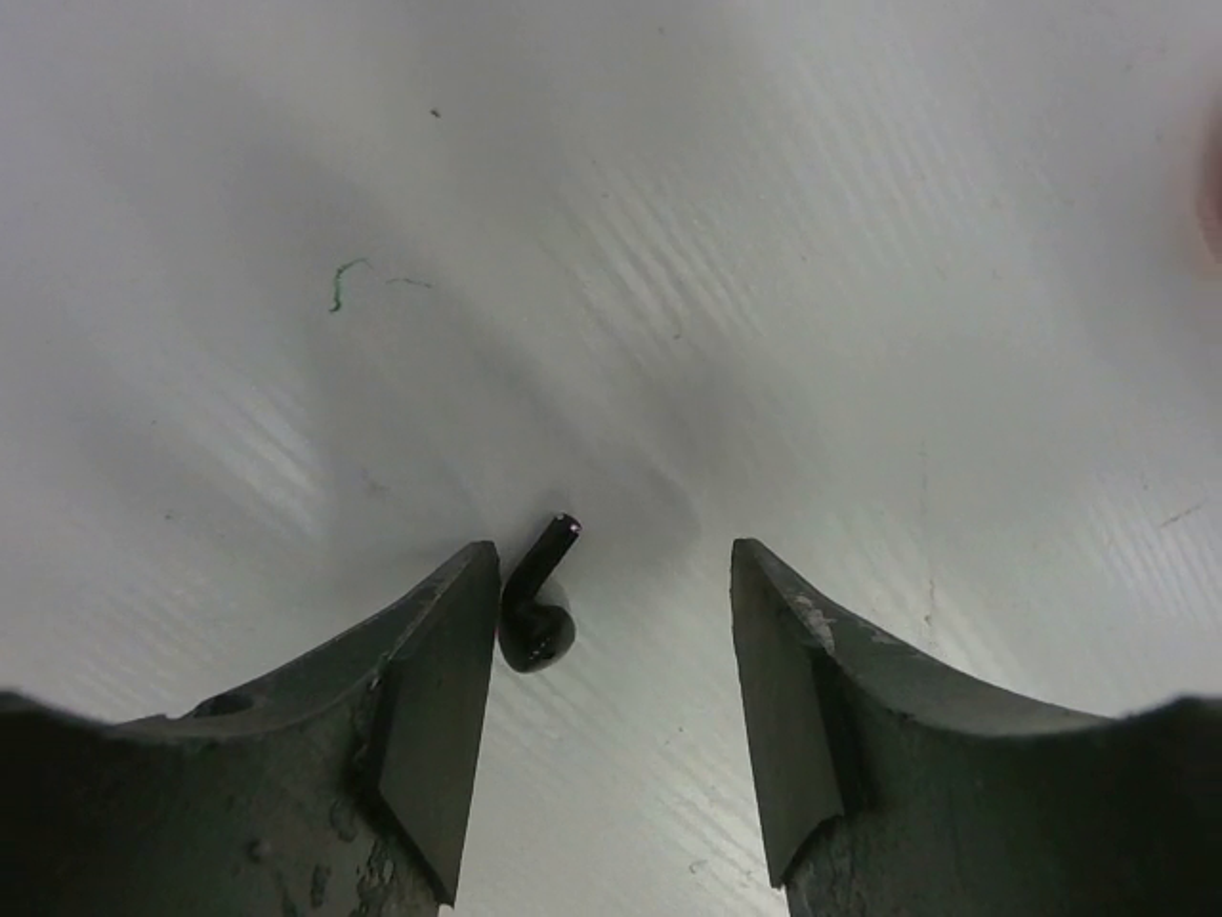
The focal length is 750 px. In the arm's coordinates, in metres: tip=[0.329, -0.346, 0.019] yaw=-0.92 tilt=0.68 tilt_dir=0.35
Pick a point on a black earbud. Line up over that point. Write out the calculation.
Black earbud: pixel (537, 631)
Where the gripper would land: (604, 544)
Offset right in the picture ≈ -0.015 m
Offset up in the picture ≈ -0.016 m
Picture right, in the arm's axes = (cos(yaw), sin(yaw)) = (cos(-0.92), sin(-0.92)) = (0.606, -0.796)
Picture up, in the arm's axes = (-sin(yaw), cos(yaw)) = (0.796, 0.606)
Move = offset right × picture right + offset up × picture up = -0.015 × (0.606, -0.796) + (-0.016) × (0.796, 0.606) = (-0.022, 0.002) m
Goal = tip + move = (0.329, -0.346) + (-0.022, 0.002) = (0.307, -0.344) m
Distance to move = √((-0.022)² + 0.002²) = 0.022 m
Lined up before moving (within 0.02 m)? 0.022 ≥ 0.02, so no
